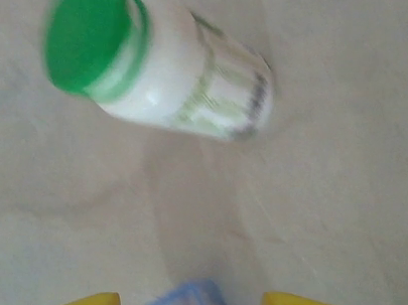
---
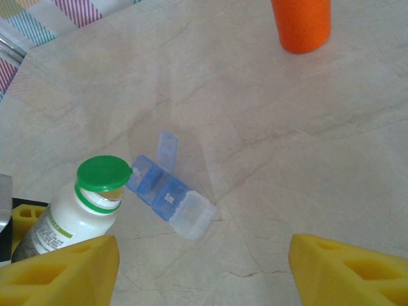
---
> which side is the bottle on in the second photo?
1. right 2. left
2
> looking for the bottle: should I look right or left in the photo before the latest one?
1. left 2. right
1
